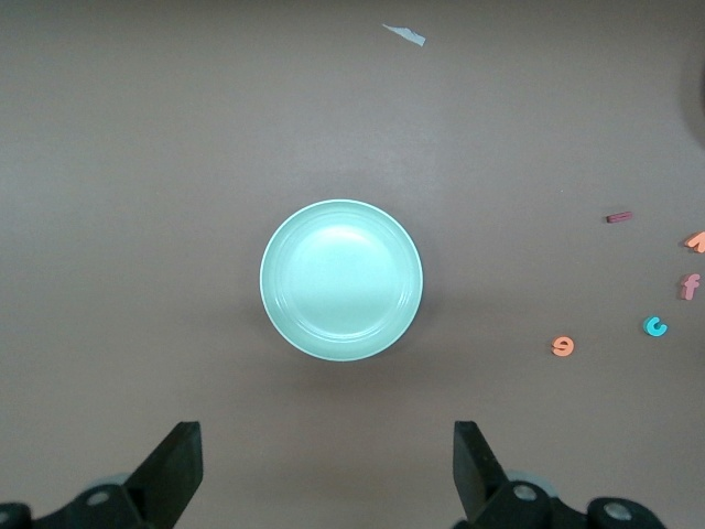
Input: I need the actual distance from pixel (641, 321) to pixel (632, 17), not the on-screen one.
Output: About 14.4 in.
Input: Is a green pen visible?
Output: No.
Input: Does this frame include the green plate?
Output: Yes.
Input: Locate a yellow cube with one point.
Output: I'd need a view that shows the yellow cube, and this one doesn't.
